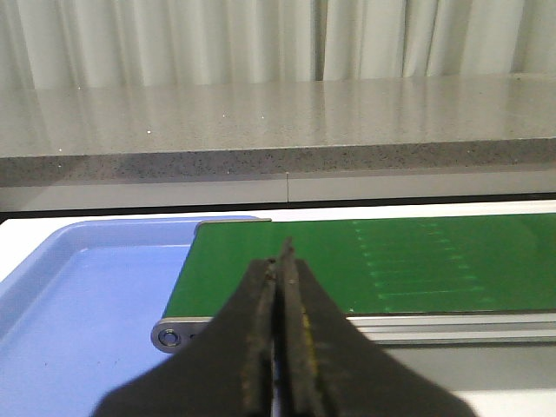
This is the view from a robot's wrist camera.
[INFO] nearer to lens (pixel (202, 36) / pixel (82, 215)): pixel (82, 215)
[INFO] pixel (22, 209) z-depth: 0.63 meters
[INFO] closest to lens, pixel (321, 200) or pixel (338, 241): pixel (338, 241)
